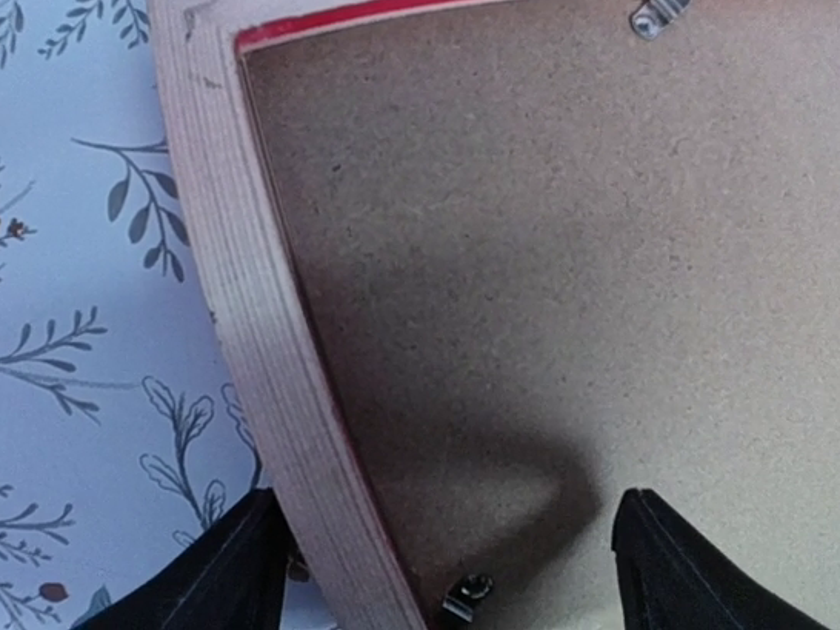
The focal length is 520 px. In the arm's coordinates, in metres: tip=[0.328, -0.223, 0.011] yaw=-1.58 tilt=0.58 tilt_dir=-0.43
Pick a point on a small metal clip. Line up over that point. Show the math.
Small metal clip: pixel (466, 598)
Spot straight below the gripper: (448, 517)
Gap right in the picture ≈ 0.003 m
Gap up in the picture ≈ -0.018 m
Picture right, in the arm's axes = (cos(yaw), sin(yaw)) = (cos(-1.58), sin(-1.58)) = (-0.009, -1.000)
Picture up, in the arm's axes = (-sin(yaw), cos(yaw)) = (1.000, -0.009)
Move = gap right · picture right + gap up · picture up = 0.003 · (-0.009, -1.000) + (-0.018) · (1.000, -0.009) = (-0.018, -0.003) m
Goal = tip + move = (0.328, -0.223) + (-0.018, -0.003) = (0.310, -0.226) m
Distance to move = √((-0.018)² + (-0.003)²) = 0.018 m
Lined up already (within 0.02 m)? 0.018 < 0.02, so yes
